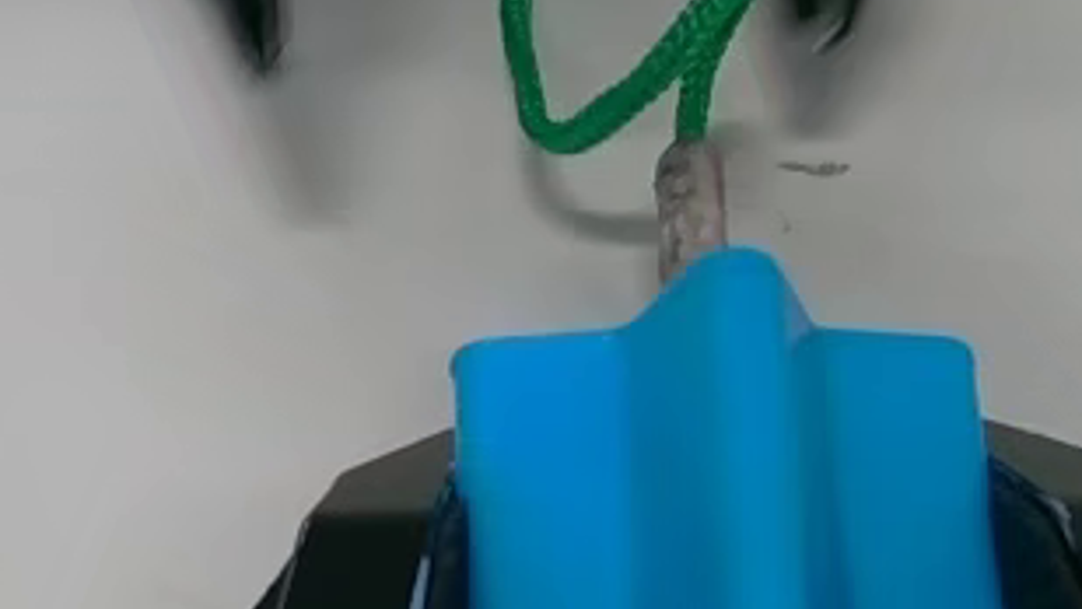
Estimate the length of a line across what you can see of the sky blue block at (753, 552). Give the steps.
Real size ~ 2.9 cm
Opposite edges: (472, 567), (993, 540)
Size in the image = sqrt((993 - 472)**2 + (567 - 540)**2) = 522 px
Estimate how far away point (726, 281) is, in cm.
7.7
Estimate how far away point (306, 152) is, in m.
0.11
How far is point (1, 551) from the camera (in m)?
0.10
